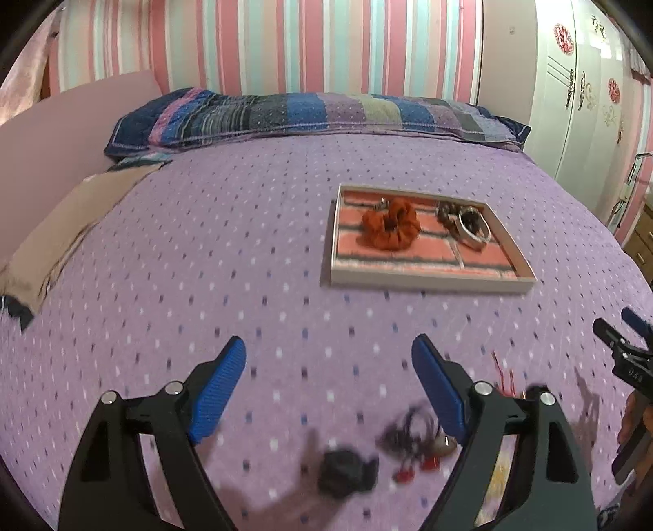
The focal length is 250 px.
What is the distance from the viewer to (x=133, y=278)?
340 millimetres

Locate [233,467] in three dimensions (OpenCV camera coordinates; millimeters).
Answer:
(-86, 182, 164)

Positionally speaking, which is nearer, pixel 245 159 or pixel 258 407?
pixel 258 407

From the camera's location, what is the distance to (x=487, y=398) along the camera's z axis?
2.43 inches

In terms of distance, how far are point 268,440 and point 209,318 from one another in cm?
17.1

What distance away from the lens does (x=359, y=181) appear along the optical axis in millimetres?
569

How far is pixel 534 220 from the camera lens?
0.484 metres

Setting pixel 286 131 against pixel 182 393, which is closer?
pixel 182 393

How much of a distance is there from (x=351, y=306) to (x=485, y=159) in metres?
0.937

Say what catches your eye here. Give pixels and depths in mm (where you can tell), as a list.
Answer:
- red brick-print floor (430, 252): 390 mm
- dark wooden bead bracelet (447, 210)

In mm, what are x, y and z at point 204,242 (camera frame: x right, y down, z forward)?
(-221, -46, 414)

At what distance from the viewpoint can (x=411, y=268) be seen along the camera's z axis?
0.362 m

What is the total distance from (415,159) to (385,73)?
1.060 meters

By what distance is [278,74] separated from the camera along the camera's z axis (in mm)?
1233

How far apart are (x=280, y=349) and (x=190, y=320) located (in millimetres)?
130

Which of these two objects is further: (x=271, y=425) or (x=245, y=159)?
(x=245, y=159)

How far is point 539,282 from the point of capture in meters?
0.337

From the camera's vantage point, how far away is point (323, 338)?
279mm
